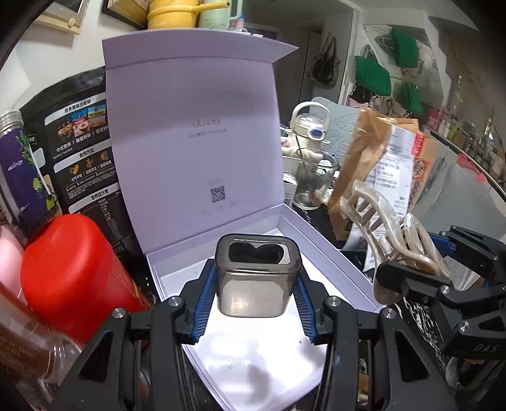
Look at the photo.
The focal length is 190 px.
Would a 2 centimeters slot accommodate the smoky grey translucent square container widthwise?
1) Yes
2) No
2)
